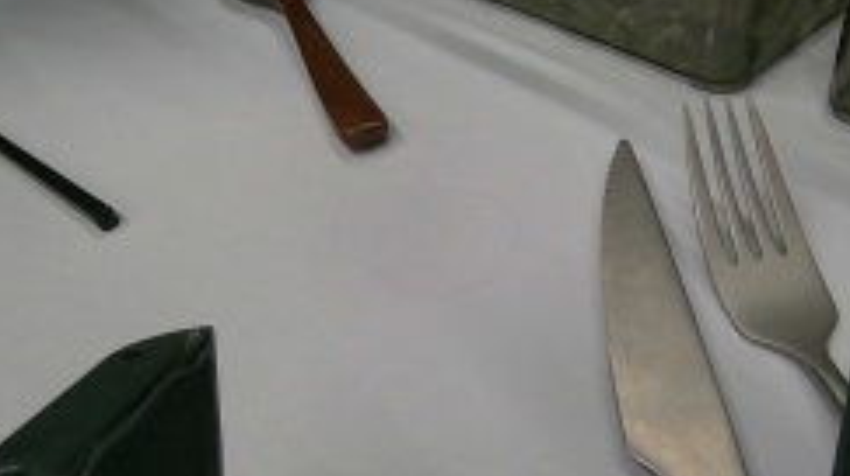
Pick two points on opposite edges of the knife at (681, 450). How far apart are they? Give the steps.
True size ≈ 1.9 cm
Endpoints: (643, 464), (731, 432)
Size in the image = √((731 − 643)² + (464 − 432)²) = 94 px
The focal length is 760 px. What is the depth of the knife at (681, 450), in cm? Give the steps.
Distance = focal length × true size / size in the image = 760 × 1.9 / 94 = 15.4 cm
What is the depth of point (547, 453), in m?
0.15
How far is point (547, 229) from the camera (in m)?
0.20
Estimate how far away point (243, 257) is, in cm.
20.6
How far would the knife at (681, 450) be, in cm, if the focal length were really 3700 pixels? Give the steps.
Distance = focal length × true size / size in the image = 3700 × 1.9 / 94 = 74.8 cm
